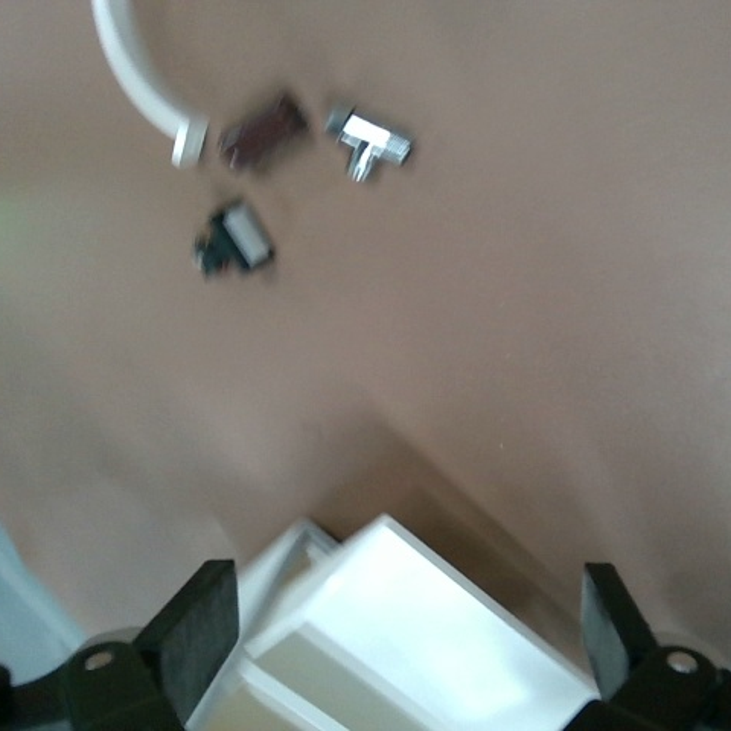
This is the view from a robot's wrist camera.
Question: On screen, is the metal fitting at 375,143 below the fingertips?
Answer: No.

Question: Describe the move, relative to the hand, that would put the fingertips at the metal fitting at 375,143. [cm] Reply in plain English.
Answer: 3.8 centimeters left, 19.4 centimeters up and 24.6 centimeters forward to reach the metal fitting at 375,143.

